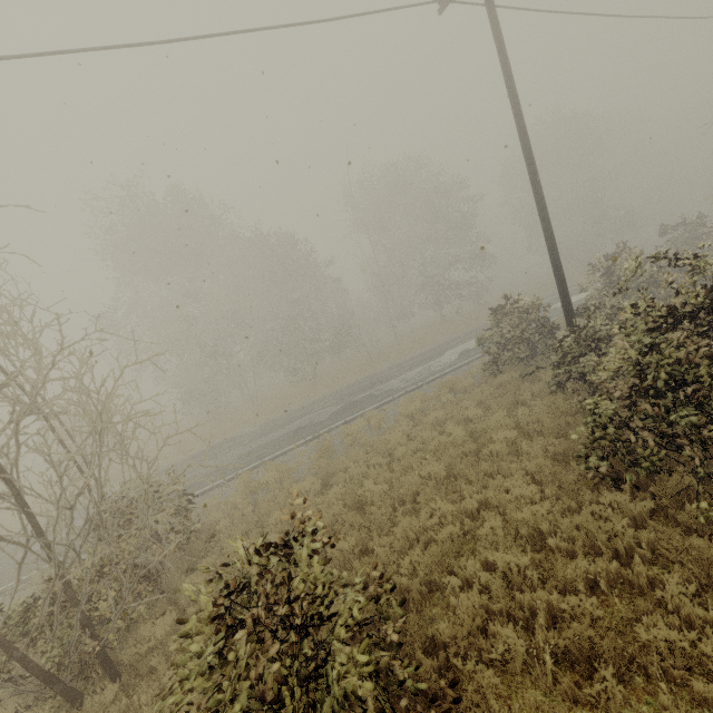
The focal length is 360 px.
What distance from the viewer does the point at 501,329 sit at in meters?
13.4

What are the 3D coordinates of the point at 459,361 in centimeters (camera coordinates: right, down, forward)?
(544, 26, 1883)

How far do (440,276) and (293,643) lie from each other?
30805mm

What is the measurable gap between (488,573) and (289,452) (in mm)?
10464

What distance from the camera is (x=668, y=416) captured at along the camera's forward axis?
18.1 feet

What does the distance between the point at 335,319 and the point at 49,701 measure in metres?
28.6

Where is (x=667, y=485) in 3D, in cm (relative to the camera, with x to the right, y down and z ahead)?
(502, 207, 574)

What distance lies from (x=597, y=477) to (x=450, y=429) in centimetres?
468

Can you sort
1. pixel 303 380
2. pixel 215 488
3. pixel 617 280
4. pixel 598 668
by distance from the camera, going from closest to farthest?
pixel 598 668, pixel 215 488, pixel 617 280, pixel 303 380

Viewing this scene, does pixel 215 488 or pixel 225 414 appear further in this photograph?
pixel 225 414

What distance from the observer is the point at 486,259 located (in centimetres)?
3309

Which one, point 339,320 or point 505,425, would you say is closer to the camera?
point 505,425

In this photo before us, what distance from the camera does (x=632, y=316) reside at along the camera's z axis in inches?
243

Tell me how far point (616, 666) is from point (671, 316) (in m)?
4.90

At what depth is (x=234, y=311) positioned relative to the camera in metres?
28.6

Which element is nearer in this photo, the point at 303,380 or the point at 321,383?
the point at 321,383

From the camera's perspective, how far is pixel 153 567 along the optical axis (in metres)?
8.23

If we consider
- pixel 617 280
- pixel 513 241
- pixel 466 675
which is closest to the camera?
pixel 466 675

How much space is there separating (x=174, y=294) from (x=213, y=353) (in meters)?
11.9

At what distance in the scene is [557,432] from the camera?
931 cm

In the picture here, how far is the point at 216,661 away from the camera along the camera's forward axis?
3.64 metres
